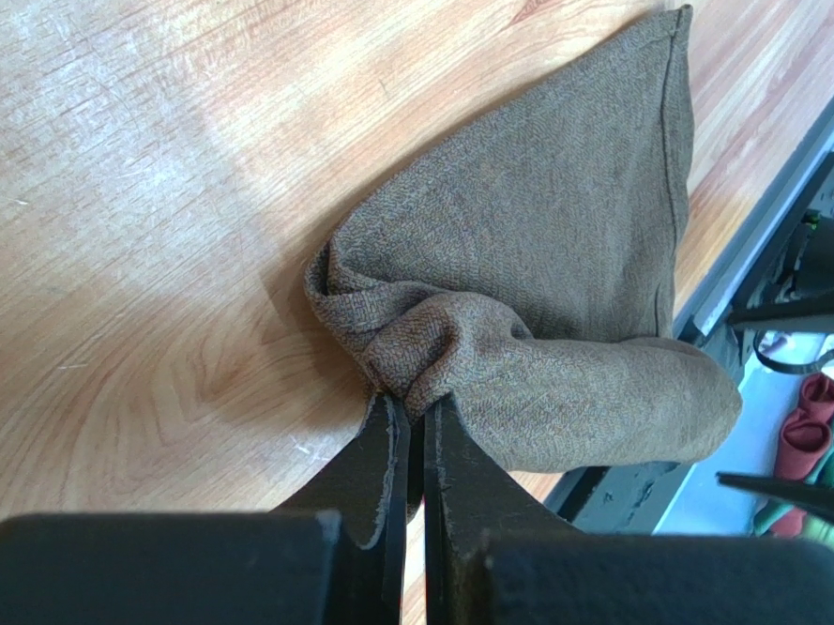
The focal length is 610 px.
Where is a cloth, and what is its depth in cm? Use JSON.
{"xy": [490, 274], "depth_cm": 18.8}
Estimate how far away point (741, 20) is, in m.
0.287
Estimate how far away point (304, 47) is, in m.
0.125
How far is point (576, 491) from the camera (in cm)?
32.2
